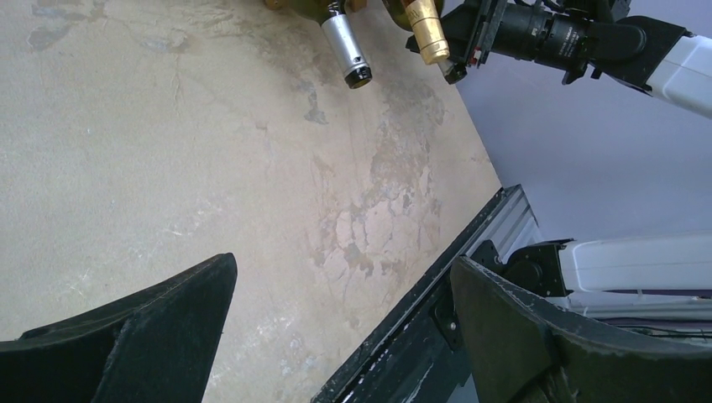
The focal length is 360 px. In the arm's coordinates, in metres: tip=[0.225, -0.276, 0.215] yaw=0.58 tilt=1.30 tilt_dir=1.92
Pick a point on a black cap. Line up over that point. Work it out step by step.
Black cap: pixel (359, 75)
Spot straight below the gripper: (191, 302)
Offset right in the image: about 0.096 m
Offset up in the image: about 0.221 m
Image right, in the arm's axes = (cos(yaw), sin(yaw)) = (cos(0.58), sin(0.58)) = (0.836, 0.548)
Image up, in the arm's axes = (-sin(yaw), cos(yaw)) = (-0.548, 0.836)
Move = offset right * image right + offset up * image up = 0.096 * (0.836, 0.548) + 0.221 * (-0.548, 0.836) = (-0.041, 0.237) m
Target = tip + move = (0.225, -0.276) + (-0.041, 0.237) = (0.184, -0.039) m
Length of the move = sqrt((-0.041)^2 + 0.237^2) = 0.241 m
Lined up before the move (within 0.02 m)? 0.241 >= 0.02, so no
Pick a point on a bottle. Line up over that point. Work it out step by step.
Bottle: pixel (342, 44)
Spot straight below the gripper: (191, 302)
Offset right in the image: about 0.073 m
Offset up in the image: about 0.249 m
Image right, in the arm's axes = (cos(yaw), sin(yaw)) = (cos(0.58), sin(0.58)) = (0.836, 0.548)
Image up, in the arm's axes = (-sin(yaw), cos(yaw)) = (-0.548, 0.836)
Move = offset right * image right + offset up * image up = 0.073 * (0.836, 0.548) + 0.249 * (-0.548, 0.836) = (-0.075, 0.248) m
Target = tip + move = (0.225, -0.276) + (-0.075, 0.248) = (0.150, -0.028) m
Length of the move = sqrt((-0.075)^2 + 0.248^2) = 0.259 m
Lined up before the move (within 0.02 m)? 0.259 >= 0.02, so no
